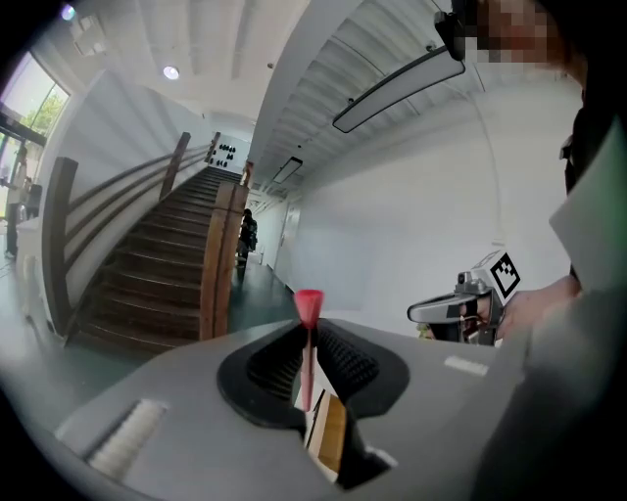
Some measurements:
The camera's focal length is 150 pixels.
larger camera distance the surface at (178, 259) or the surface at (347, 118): The surface at (178, 259).
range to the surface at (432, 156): 0.93m.
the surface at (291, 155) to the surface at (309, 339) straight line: 2.97m.
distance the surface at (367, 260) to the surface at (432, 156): 1.15m.
